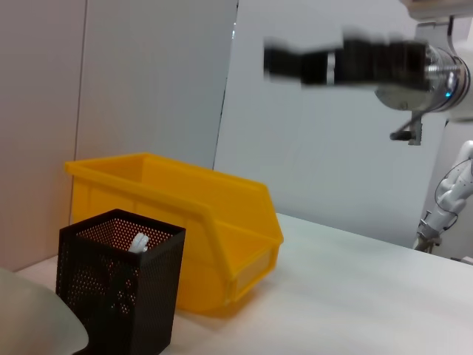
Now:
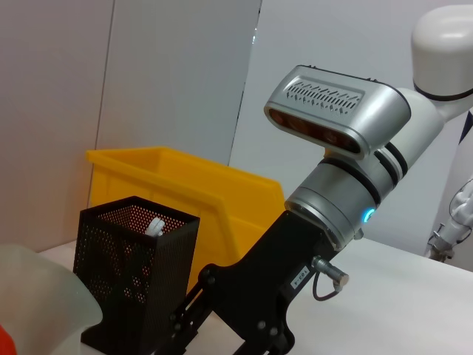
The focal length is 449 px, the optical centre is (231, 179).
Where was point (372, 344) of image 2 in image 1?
[367, 345]
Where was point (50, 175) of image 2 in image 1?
[28, 190]
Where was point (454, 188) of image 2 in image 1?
[440, 175]
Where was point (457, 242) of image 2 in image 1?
[444, 228]
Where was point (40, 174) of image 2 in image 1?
[17, 190]
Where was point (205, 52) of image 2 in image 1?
[183, 54]
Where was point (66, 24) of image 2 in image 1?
[36, 33]
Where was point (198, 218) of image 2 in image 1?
[184, 229]
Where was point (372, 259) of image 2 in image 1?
[362, 256]
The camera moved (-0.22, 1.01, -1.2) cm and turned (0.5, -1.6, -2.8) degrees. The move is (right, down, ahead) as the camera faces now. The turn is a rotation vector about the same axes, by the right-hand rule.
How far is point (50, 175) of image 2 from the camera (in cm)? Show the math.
Same point in image 1: (28, 190)
Lens distortion: small
Without the rotation = (28, 190) rotated by (-0.5, 1.6, 2.8) degrees = (42, 184)
Shift in y = 184 - 175 = 9 px, too small to triangulate
Estimated depth ≈ 49.4 cm
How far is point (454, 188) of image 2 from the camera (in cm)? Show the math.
Same point in image 1: (440, 175)
Lens distortion: small
Without the rotation = (440, 175) rotated by (-0.5, 1.6, 2.8) degrees = (455, 190)
Shift in y = 190 - 188 = 2 px, too small to triangulate
Estimated depth ≈ 219.1 cm
